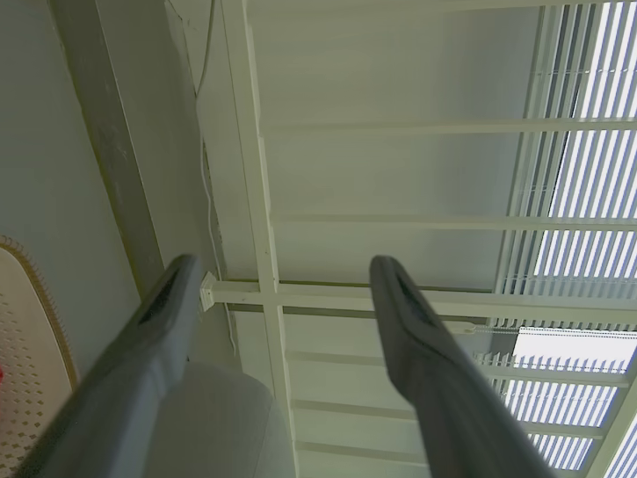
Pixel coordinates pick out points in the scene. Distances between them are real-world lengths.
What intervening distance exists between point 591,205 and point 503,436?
0.895 m

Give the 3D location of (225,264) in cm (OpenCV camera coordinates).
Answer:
(-24.8, 6.9, 112.2)

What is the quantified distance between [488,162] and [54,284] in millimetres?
876

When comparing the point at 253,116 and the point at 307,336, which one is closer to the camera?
the point at 253,116

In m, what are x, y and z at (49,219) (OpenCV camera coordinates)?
(-0.376, -0.028, 0.563)

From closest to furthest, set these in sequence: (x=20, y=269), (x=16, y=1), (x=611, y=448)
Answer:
(x=20, y=269)
(x=16, y=1)
(x=611, y=448)

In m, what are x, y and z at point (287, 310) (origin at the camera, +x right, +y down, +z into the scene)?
(-0.088, 0.199, 1.193)

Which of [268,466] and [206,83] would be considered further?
[206,83]

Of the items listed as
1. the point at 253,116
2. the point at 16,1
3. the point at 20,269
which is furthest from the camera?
the point at 253,116

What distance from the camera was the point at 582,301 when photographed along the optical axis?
917 mm

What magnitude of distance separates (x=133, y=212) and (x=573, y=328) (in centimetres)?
96.6

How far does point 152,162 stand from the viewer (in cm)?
71.8

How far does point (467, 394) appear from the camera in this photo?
71 mm

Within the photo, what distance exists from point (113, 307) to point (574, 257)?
89.5 cm

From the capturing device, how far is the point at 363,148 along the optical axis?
3.268 ft

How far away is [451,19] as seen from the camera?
0.841m

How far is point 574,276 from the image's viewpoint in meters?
0.939

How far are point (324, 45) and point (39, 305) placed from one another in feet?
2.411

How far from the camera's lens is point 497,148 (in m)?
0.963

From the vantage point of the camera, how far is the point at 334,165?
1024 millimetres

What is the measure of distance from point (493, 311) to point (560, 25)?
53.0cm

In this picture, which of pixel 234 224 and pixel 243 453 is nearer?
pixel 243 453

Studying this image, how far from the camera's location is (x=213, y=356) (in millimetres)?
1045
